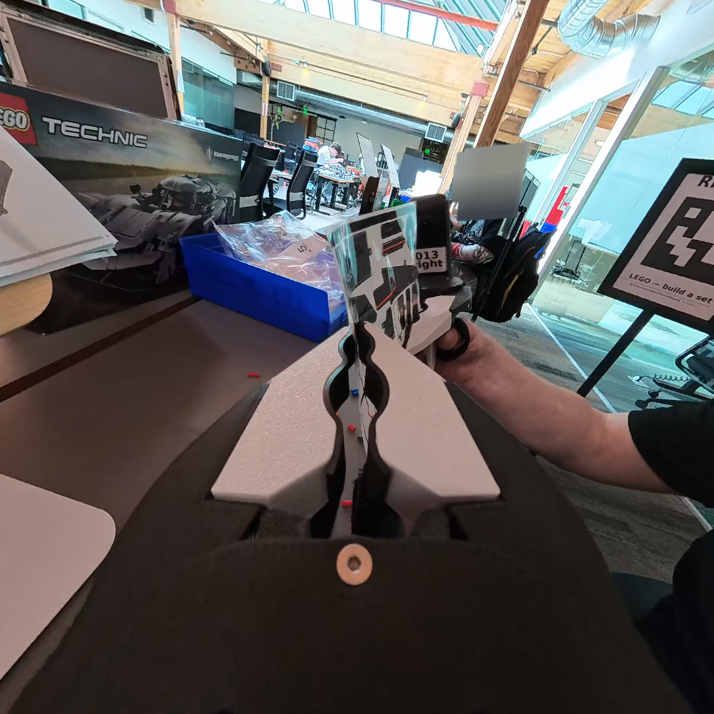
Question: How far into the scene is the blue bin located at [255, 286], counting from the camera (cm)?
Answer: Looks like 50.2 cm.

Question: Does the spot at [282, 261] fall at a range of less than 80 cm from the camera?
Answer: yes

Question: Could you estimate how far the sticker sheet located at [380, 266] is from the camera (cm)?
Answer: Looks like 15.6 cm.

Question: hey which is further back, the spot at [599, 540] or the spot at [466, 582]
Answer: The spot at [599, 540] is farther.

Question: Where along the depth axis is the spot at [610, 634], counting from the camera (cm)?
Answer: 4.5 cm from the camera.

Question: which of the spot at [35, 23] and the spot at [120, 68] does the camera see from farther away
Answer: The farther one is the spot at [120, 68].

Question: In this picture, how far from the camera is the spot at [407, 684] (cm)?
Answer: Its depth is about 3.8 cm.

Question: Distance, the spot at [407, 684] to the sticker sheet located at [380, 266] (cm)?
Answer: Approximately 14.8 cm.

